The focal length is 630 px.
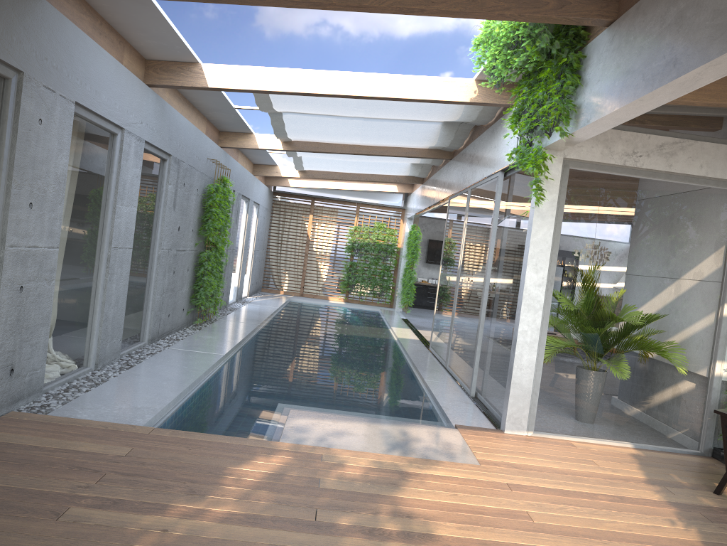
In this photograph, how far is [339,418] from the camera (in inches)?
227

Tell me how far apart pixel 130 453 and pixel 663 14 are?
14.3 feet

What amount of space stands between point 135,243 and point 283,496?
14.8 feet

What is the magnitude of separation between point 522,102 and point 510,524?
415cm

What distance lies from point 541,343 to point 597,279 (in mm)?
818

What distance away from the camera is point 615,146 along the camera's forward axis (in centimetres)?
592

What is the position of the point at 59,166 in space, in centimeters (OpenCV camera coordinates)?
(-245, -86, 508)

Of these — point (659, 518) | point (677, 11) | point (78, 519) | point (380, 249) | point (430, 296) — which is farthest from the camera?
point (430, 296)

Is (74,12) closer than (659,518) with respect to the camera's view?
No

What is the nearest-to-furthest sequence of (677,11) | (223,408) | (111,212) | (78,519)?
1. (78,519)
2. (677,11)
3. (223,408)
4. (111,212)

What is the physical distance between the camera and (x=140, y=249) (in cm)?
757

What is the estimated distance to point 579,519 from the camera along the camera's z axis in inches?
160

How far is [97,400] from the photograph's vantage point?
17.7ft

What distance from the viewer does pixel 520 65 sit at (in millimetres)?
5436

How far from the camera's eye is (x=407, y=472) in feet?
14.9

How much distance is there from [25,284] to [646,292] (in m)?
5.42

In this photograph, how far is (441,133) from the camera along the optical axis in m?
9.92

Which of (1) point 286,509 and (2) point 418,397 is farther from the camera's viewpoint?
(2) point 418,397

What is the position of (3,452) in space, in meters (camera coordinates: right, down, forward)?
(-2.26, 1.12, 3.95)

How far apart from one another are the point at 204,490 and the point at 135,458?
0.67 m

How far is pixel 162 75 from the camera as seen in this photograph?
7037 millimetres

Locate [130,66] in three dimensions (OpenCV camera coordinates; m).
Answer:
(-2.44, -2.16, 6.59)

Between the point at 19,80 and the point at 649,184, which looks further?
the point at 649,184
